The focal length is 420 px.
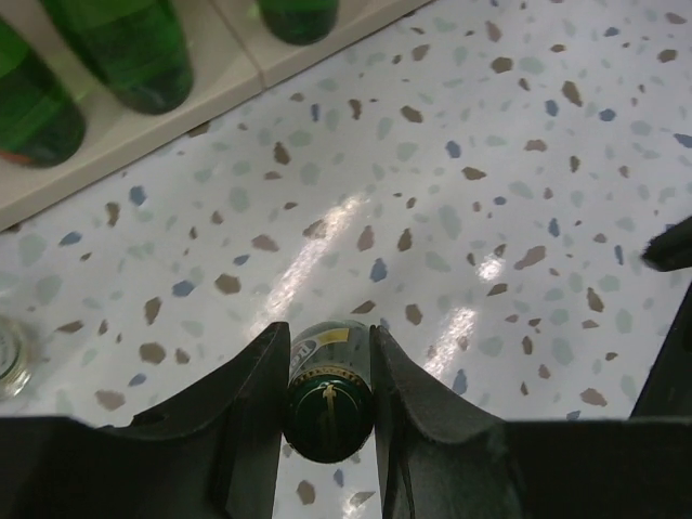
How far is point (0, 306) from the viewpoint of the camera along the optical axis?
30.0 centimetres

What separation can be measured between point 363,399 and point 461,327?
8.47 inches

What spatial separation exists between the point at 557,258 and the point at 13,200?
1.320 feet

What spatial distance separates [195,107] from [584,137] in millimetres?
322

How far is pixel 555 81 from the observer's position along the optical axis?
1.216 feet

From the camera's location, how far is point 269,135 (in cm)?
34.1

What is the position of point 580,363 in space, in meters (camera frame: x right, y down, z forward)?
(0.181, 0.080, 0.320)

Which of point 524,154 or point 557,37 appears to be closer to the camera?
point 524,154

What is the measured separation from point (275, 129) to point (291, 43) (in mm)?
66

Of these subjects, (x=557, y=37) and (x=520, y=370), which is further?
(x=557, y=37)

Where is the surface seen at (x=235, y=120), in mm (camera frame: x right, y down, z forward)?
(-89, -112, 342)

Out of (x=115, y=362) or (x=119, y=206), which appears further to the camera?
(x=119, y=206)

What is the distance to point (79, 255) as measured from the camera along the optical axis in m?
0.311

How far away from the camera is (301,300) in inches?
12.43

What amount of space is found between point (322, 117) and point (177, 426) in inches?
12.42

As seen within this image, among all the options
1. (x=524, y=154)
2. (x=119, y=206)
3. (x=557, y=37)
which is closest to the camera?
(x=119, y=206)

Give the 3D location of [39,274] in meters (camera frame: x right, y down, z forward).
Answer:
(-0.223, 0.011, 0.307)

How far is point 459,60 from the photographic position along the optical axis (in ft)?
1.208

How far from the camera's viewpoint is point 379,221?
13.09 inches

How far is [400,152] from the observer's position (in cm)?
34.6

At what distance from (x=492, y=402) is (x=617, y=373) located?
0.104m

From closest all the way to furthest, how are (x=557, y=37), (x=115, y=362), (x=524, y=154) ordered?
(x=115, y=362) → (x=524, y=154) → (x=557, y=37)

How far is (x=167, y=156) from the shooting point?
0.332m
